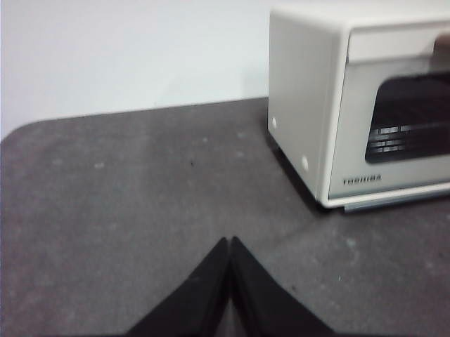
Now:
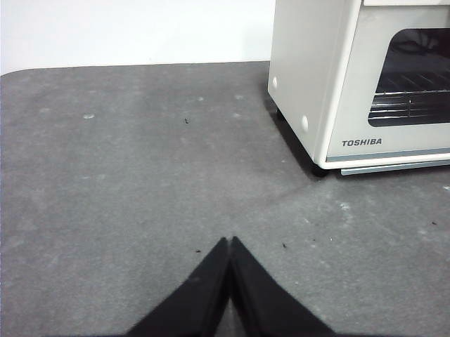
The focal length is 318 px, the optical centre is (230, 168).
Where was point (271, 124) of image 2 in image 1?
[273, 161]
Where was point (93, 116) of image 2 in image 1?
[103, 164]
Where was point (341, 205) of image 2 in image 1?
[347, 241]
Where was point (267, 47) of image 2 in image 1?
[265, 84]
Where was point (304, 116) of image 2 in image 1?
[303, 157]
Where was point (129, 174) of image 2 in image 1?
[139, 221]
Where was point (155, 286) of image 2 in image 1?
out of view
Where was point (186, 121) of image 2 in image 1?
[192, 164]
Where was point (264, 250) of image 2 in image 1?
hidden
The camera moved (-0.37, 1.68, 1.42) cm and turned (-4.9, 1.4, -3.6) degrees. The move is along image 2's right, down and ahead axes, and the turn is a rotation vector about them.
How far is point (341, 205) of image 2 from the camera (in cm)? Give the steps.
In image 1: (347, 241)
Lens distortion: small
With the camera's turn undone = (347, 241) rotated by (4.9, -1.4, 3.6) degrees = (333, 219)
Parallax in y = 219 - 205 = 14 px
Pixels from centre = 219 - 168 = 51 px
Depth = (focal length * move down - pixels from centre * move ahead) / parallax = (318 * 1.68 - 51 * 1.42) / 14 = (534.24 - 72.42) / 14 = 461.82 / 14 = 33.0 cm
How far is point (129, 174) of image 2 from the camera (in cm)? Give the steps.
In image 1: (139, 221)
Lens distortion: small
With the camera's turn undone = (139, 221) rotated by (4.9, -1.4, 3.6) degrees = (129, 188)
Parallax in y = 188 - 174 = 14 px
Pixels from centre = 188 - 168 = 20 px
Depth = (focal length * move down - pixels from centre * move ahead) / parallax = (318 * 1.68 - 20 * 1.42) / 14 = (534.24 - 28.4) / 14 = 505.84 / 14 = 36.1 cm
